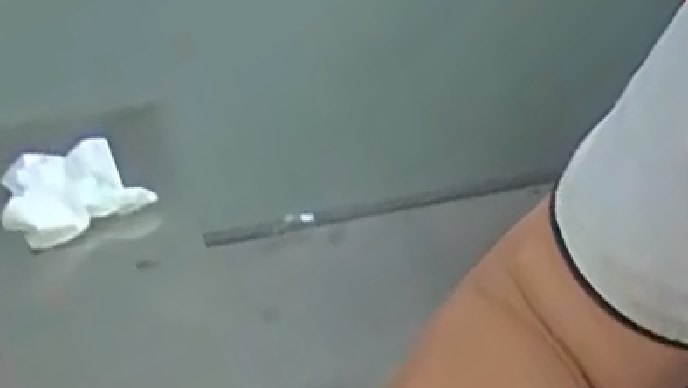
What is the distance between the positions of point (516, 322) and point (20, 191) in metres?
0.35

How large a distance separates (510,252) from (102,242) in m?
0.29

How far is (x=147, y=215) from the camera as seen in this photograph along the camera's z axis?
0.58m

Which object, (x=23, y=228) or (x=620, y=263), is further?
(x=23, y=228)

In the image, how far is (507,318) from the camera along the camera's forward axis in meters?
0.32

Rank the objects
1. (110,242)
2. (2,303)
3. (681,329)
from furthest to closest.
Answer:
(110,242) → (2,303) → (681,329)

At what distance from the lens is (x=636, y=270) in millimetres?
301

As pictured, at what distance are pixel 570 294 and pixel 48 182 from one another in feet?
1.20

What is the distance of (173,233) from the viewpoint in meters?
0.58

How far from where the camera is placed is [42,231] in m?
0.54

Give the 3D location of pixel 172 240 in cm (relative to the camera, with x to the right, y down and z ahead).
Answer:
(-9.7, 2.6, 57.0)

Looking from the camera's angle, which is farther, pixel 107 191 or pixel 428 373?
pixel 107 191

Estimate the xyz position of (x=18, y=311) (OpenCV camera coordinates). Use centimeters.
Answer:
(-16.6, 6.0, 51.3)

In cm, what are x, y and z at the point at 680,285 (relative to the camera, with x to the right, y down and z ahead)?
(9.7, 2.7, 29.5)

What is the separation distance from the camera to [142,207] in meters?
0.58

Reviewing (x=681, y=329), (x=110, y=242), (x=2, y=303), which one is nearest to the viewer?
(x=681, y=329)

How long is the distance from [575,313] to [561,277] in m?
0.01

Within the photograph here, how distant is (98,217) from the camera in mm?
568

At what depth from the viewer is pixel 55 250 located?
546 mm

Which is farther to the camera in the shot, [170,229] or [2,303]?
[170,229]

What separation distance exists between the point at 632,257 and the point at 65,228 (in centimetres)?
34.4

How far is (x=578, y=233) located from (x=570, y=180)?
1.9cm

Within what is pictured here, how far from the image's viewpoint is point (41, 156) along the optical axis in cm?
60.4
